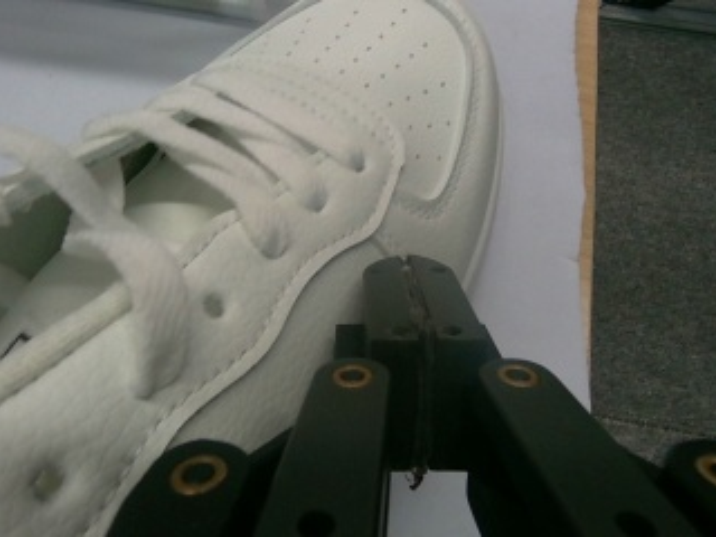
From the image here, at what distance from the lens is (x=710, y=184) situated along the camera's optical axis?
961 millimetres

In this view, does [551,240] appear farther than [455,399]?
Yes

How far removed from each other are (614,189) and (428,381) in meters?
1.024

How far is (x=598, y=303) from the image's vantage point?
86.7 cm

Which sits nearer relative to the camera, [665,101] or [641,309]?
[641,309]

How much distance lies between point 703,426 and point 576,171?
827 mm

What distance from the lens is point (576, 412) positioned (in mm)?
61

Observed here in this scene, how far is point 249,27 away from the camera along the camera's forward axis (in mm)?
221

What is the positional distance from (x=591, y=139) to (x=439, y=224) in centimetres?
11.0

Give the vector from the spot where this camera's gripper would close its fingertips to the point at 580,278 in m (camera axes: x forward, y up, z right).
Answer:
(0.062, 0.003, 0.071)

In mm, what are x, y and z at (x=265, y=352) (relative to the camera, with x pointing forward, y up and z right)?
(84, -14, -16)

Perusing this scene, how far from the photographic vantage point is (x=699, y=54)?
42.86 inches

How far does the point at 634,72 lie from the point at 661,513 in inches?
49.75

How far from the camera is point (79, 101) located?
20.5 cm

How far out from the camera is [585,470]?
52 mm

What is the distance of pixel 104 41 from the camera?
21.8cm

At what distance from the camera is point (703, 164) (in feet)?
3.212

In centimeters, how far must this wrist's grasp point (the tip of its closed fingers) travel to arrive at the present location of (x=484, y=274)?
7.2

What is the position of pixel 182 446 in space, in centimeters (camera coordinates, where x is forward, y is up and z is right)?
(5.9, -2.1, -2.1)

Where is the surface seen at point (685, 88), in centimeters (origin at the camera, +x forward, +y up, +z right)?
(105.2, 39.5, 71.9)

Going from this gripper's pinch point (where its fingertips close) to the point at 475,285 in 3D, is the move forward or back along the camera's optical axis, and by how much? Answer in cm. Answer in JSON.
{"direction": "forward", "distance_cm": 6.1}

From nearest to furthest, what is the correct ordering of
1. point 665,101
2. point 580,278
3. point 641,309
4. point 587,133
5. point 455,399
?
point 455,399 → point 580,278 → point 587,133 → point 641,309 → point 665,101

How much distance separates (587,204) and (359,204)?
11.8 cm

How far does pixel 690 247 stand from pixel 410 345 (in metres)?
1.040

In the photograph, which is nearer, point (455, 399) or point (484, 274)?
point (455, 399)

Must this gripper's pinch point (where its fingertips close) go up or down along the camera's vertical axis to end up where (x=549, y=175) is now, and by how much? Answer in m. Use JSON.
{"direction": "up", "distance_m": 0.043}

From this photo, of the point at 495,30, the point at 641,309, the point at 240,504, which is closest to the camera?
the point at 240,504
